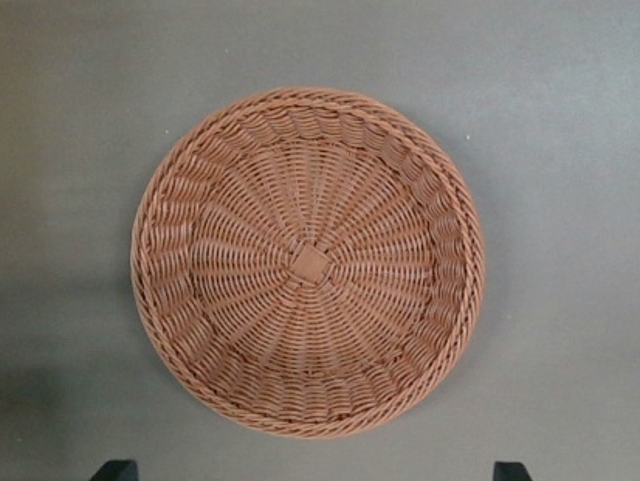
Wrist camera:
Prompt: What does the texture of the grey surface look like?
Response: Mostly smooth and plain

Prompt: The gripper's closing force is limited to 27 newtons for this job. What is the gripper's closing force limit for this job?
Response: 27 newtons

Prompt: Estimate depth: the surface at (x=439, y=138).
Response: 52.8 cm

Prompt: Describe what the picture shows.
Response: An empty round brown woven basket sits on a plain grey surface, with two dark gripper tips at the bottom edge.

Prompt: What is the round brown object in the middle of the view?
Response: It is a wicker basket.

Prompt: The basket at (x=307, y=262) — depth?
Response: 53.7 cm

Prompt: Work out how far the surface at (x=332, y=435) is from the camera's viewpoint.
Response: 51.2 cm

